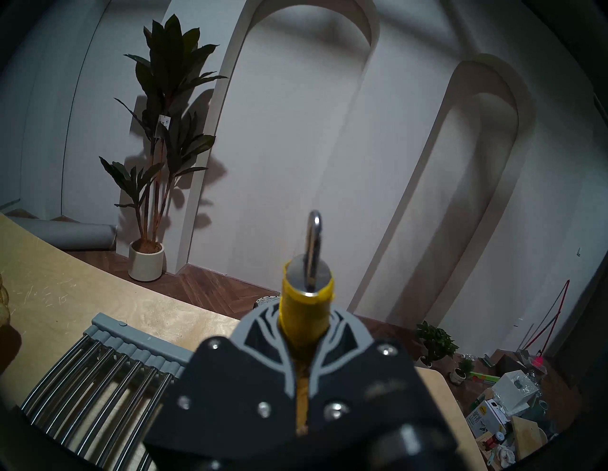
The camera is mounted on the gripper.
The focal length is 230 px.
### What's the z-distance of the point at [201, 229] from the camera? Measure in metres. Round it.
around 1.70 metres

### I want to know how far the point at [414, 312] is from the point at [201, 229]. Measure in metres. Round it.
around 1.88 metres

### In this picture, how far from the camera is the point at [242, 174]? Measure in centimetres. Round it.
around 157 centimetres

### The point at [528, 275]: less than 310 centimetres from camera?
yes

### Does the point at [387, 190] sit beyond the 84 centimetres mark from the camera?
yes

